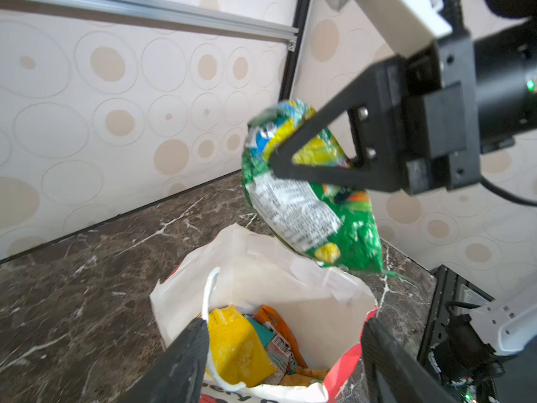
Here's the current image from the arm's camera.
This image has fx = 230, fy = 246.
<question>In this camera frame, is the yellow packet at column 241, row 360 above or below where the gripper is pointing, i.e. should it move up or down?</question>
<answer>down</answer>
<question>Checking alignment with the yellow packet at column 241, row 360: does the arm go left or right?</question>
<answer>left</answer>
